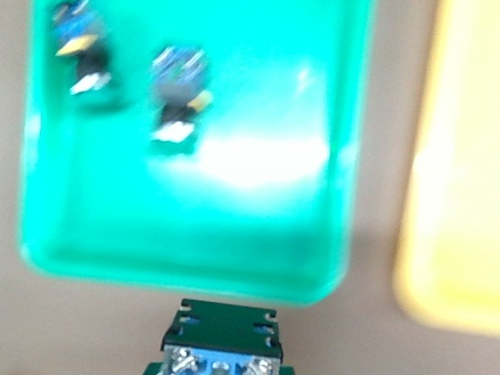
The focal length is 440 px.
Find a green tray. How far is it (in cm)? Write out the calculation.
Position in the image: (238, 211)
Endpoints: (26, 109), (358, 131)
Apparent span = √((358 − 26)² + (131 − 109)²) = 333 px
True span ≈ 25.4 cm
Depth = focal length × true span ÷ apparent span = 440 × 25.4 ÷ 333 = 33.6 cm
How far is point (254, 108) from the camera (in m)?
0.347
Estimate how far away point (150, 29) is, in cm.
35.0
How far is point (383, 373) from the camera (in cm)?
35.6
